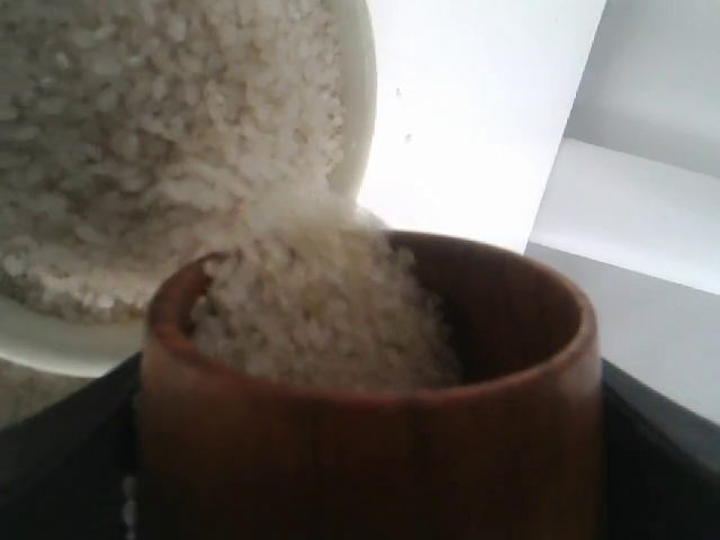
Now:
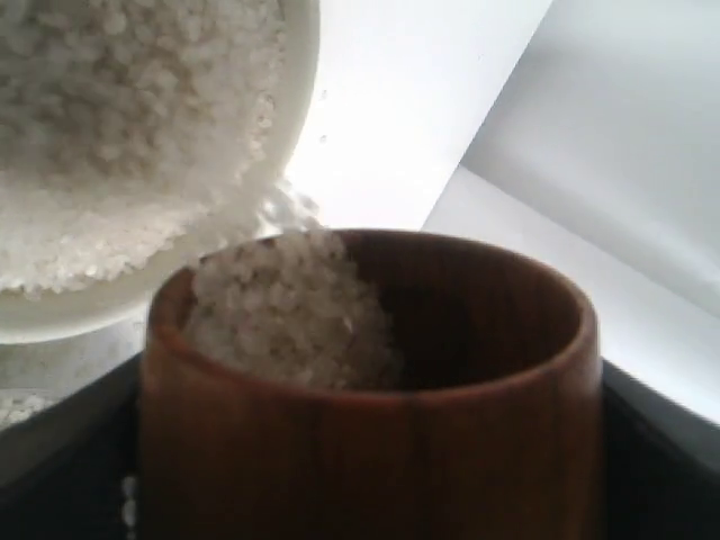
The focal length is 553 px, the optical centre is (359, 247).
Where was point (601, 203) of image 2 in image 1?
out of view
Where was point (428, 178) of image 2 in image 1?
[532, 158]
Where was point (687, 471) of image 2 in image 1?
on the gripper
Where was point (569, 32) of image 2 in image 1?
out of view
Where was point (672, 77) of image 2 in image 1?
out of view
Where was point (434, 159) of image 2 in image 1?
[534, 136]
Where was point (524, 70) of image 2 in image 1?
[614, 19]
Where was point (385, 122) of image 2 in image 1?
[470, 107]
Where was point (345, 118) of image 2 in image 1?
[426, 112]
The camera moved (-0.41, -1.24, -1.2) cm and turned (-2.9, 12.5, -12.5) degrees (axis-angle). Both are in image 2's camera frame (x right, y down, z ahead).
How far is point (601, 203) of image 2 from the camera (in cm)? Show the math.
In image 1: out of view, so can't triangulate
Depth ≈ 42.3 cm
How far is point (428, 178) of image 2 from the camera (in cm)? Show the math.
In image 1: (532, 158)
Lens distortion: small
Without the rotation = (532, 158) rotated by (2.9, -12.5, 12.5) degrees = (425, 159)
Parallax in y = 159 - 178 = -19 px
Pixels from centre = 159 - 247 = -88 px
Depth = (focal length · move down - pixels from centre · move ahead) / parallax = (553 · (-1.24) - (-88) · (-1.2)) / (-19) = (-685.72 - 105.6) / (-19) = -791.32 / (-19) = 41.6 cm
